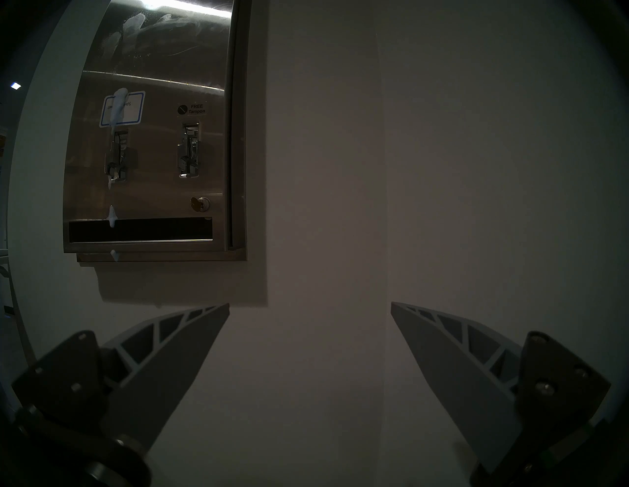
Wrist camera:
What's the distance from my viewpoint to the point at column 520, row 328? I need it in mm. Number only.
414
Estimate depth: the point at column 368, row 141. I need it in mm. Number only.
420
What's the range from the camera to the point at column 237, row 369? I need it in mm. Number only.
419
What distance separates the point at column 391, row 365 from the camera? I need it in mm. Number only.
431
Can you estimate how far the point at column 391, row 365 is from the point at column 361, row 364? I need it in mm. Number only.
59
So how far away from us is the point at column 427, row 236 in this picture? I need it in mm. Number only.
406
